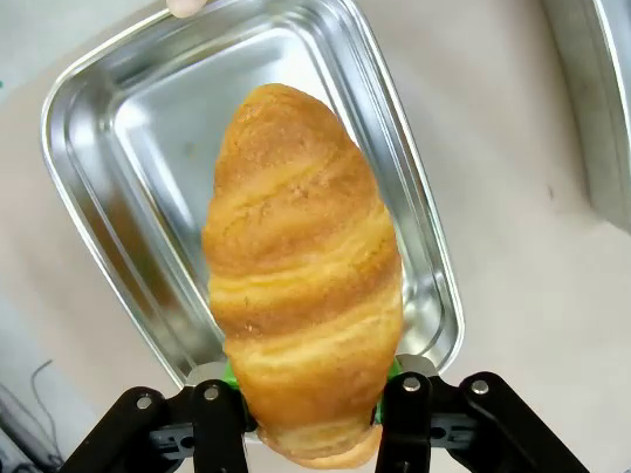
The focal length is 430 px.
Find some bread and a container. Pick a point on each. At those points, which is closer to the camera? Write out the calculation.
Bread: at (300, 276), depth ≈ 9.9 cm
Container: at (129, 134), depth ≈ 19.2 cm
Compare the depths: 9.9 < 19.2
Closer: bread
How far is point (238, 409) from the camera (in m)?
0.103
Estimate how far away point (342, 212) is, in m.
0.099
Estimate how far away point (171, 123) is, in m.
0.193
